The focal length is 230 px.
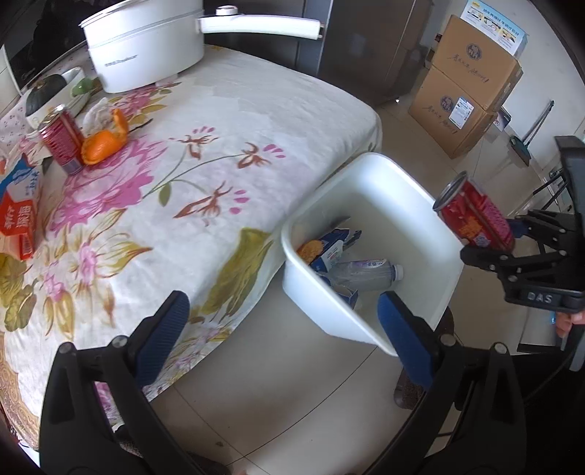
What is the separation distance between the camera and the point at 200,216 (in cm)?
17.8

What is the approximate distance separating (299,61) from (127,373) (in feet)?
1.91

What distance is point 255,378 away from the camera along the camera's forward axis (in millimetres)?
378

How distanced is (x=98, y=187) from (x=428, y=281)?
1.548 ft

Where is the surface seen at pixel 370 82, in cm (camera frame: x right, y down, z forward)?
(28.6, -47.7, 57.2)

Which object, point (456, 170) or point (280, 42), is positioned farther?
point (456, 170)

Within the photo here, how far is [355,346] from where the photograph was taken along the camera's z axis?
0.42 meters

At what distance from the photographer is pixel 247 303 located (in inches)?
11.21

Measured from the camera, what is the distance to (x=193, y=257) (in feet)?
0.53

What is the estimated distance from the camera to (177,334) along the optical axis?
0.288ft

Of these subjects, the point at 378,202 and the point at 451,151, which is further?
the point at 451,151

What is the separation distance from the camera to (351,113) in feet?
0.88

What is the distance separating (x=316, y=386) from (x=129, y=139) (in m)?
0.54

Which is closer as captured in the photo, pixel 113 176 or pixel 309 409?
pixel 113 176

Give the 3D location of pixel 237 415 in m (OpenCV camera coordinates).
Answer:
(-0.092, 0.380, 0.338)

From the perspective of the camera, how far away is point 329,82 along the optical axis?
457 mm

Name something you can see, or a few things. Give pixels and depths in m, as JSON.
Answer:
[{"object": "white bin", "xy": [369, 329], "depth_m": 0.197}, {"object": "flowered counter", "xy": [227, 121], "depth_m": 0.237}, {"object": "plastic bottle", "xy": [360, 272], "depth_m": 0.396}, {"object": "blue box", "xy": [331, 252], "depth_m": 0.396}]

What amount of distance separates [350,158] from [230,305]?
23.1 cm
